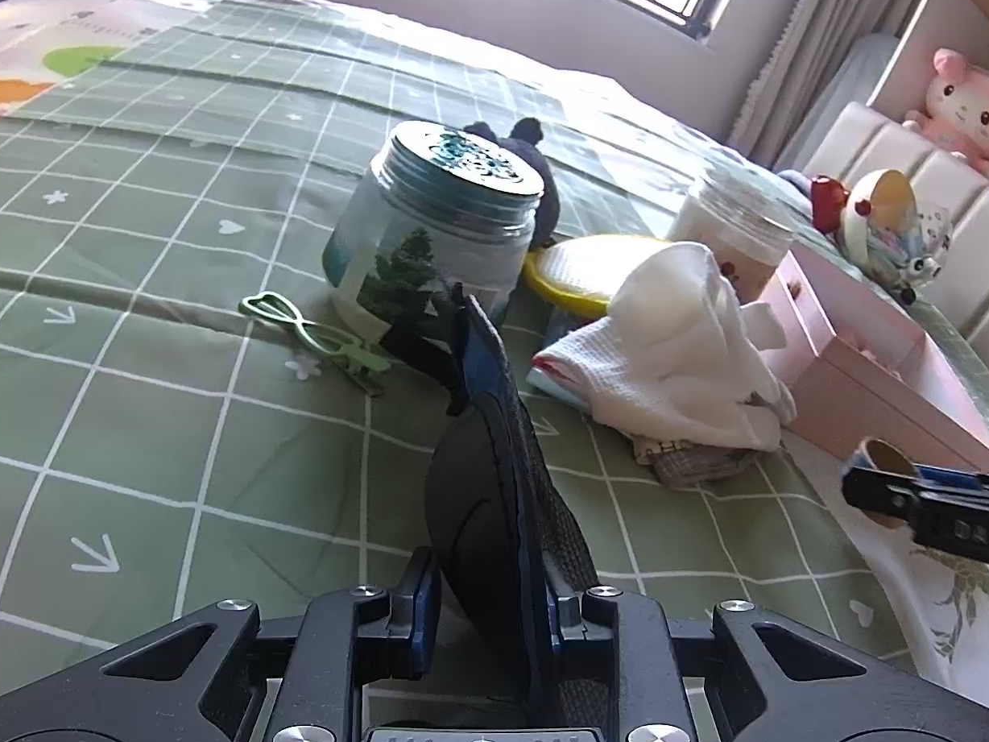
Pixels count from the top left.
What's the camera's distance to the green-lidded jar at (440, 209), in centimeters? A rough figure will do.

21 cm

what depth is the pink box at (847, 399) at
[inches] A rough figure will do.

12 in

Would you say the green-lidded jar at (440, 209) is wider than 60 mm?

Yes

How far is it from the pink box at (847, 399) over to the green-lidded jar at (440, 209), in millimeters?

264 mm

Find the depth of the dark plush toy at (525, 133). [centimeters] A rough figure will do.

32 cm

